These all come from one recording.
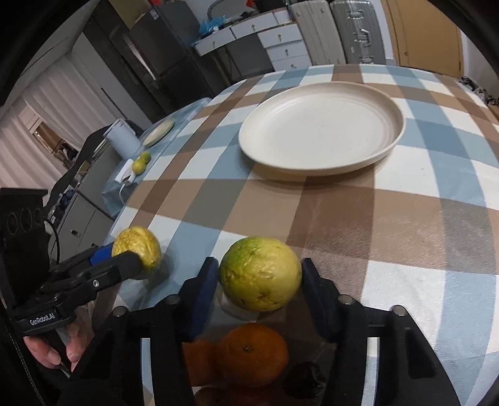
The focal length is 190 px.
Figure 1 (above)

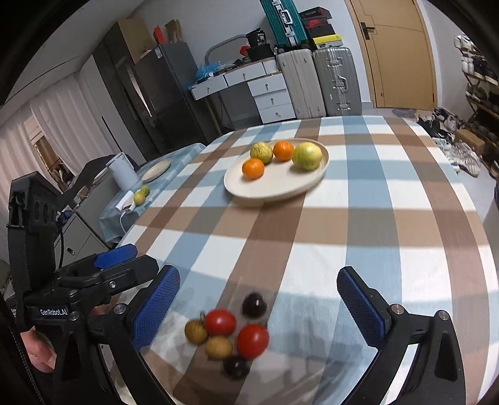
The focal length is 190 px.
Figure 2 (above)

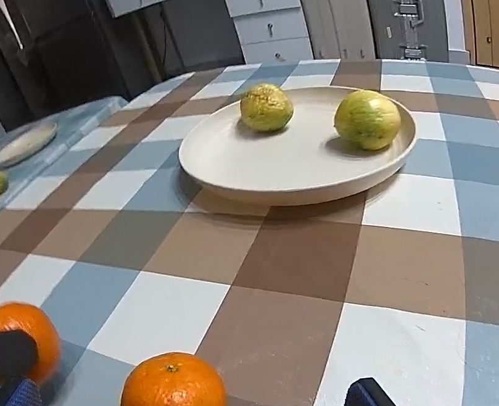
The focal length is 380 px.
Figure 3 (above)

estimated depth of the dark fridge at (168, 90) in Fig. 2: 1646 millimeters
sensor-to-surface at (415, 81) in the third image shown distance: 439 millimeters
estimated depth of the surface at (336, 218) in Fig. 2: 237 millimeters
